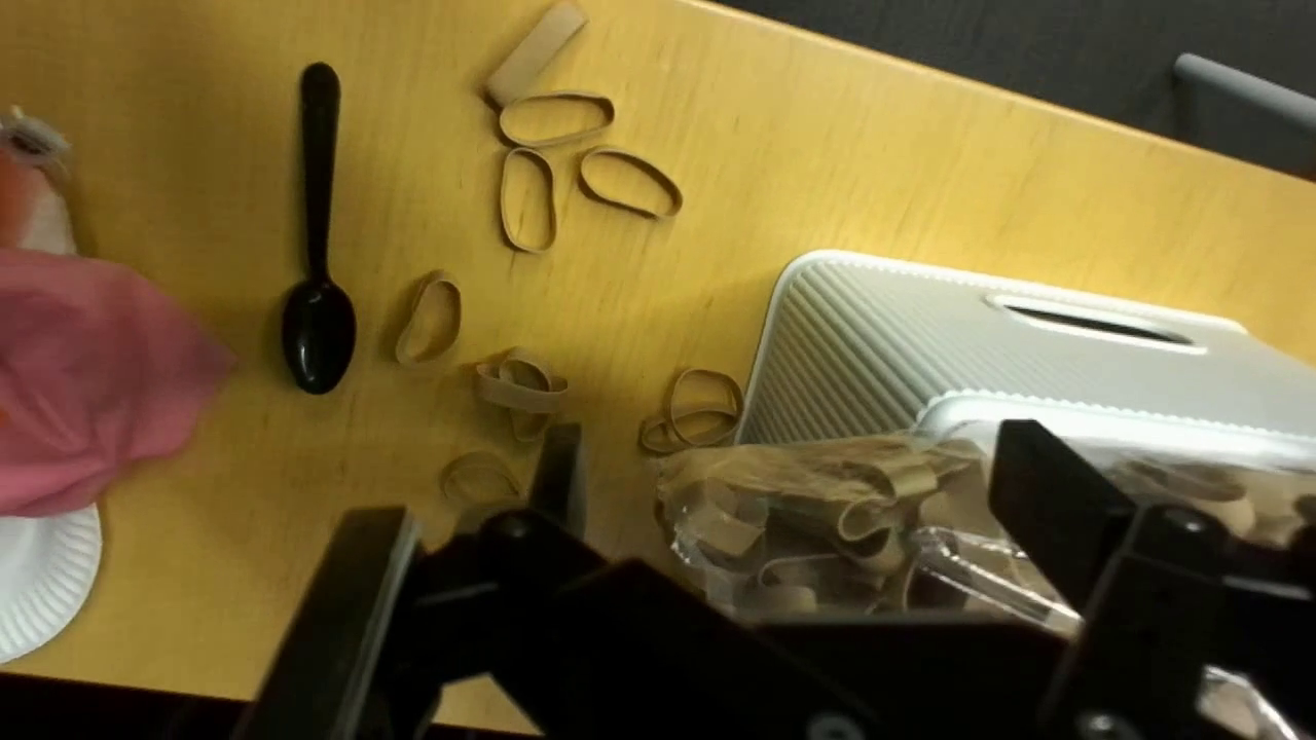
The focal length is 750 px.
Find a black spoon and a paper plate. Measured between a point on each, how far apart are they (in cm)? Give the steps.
Black spoon: at (317, 315), depth ≈ 36.9 cm
Paper plate: at (52, 543), depth ≈ 41.4 cm
Difference across the image ≈ 20.5 cm
Depth difference = 41.4 - 36.9 = 4.5 cm
Total distance = √(difference across the image² + depth difference²) = √(20.5² + 4.5²) = 21.0 cm
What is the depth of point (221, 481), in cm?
41.5
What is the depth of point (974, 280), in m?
0.401
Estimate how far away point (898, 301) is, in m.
0.347
